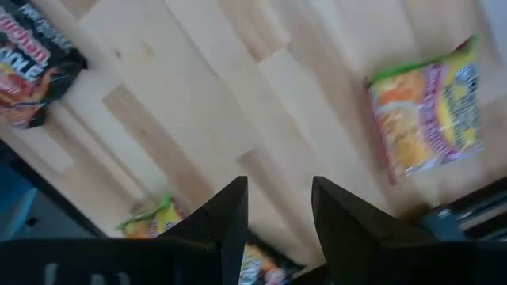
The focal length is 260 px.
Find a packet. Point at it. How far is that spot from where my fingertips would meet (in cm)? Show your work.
Where the fingertips would meet: pixel (281, 188), depth ≈ 10.9 cm
Packet: pixel (423, 93), depth ≈ 25.5 cm
Ahead = object depth - fingertip depth = 25.5 - 10.9 = 14.6 cm
Right of the fingertips ≈ 15.8 cm
Down from the fingertips ≈ -7.0 cm
Straight-line distance = √(ahead² + right² + down²) = √(14.6² + 15.8² + (-7.0)²) = 22.6 cm
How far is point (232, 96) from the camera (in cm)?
29.8
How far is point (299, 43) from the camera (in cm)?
27.6
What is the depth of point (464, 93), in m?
0.254
